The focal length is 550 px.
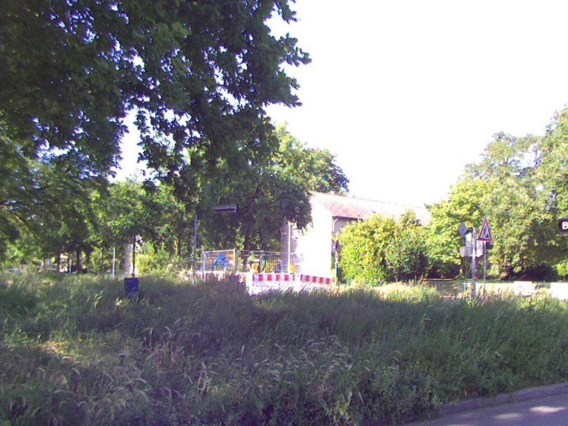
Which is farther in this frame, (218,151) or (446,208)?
(446,208)

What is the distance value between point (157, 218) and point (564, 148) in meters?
26.7

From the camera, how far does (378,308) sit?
367 inches

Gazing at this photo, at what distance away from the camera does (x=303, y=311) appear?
8.20 metres

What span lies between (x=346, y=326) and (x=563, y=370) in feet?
10.1

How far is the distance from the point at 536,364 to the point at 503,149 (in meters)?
50.7

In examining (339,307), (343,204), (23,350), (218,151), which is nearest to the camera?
(23,350)

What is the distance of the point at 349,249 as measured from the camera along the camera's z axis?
47829 millimetres

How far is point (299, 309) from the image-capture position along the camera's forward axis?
8.19 m

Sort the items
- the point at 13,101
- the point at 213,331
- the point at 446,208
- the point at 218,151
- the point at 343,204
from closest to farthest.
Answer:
the point at 13,101, the point at 218,151, the point at 213,331, the point at 446,208, the point at 343,204

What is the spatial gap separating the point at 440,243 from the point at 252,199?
23224mm

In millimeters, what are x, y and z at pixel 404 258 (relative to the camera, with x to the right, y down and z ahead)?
(10077, 3669, 45908)

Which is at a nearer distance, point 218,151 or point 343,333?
point 218,151

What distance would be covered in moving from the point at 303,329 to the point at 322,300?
1634mm

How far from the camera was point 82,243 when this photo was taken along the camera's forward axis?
208 ft

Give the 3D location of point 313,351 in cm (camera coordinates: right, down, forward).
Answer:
(38, 170, 689)

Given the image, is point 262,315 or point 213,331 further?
point 262,315

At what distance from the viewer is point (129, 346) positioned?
21.2ft

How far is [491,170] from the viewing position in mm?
54462

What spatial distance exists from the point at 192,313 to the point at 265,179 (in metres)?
27.4

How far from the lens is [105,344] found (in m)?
6.03

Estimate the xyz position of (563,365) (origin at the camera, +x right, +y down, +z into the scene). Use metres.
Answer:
(3.97, 2.08, 7.71)

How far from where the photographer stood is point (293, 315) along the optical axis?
320 inches
